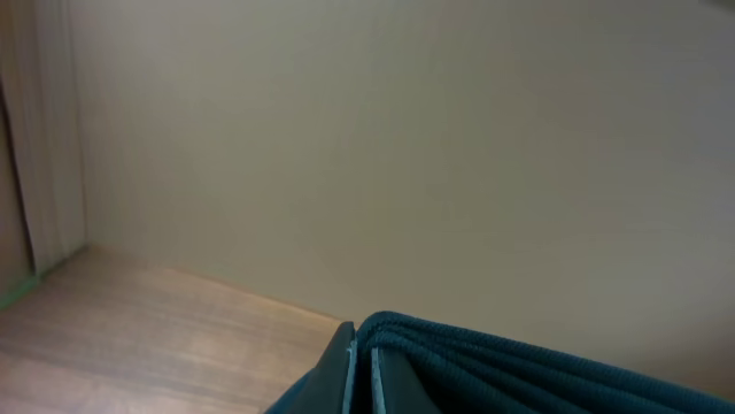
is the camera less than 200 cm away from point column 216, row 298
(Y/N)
Y.

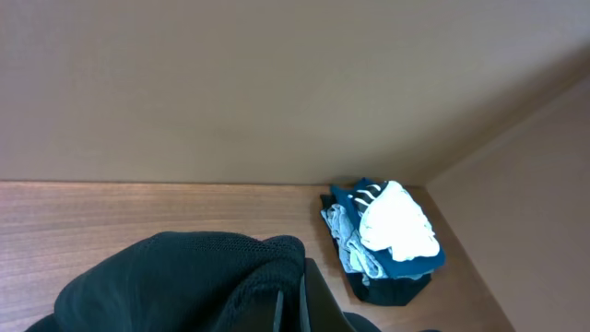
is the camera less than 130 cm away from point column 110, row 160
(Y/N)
Y.

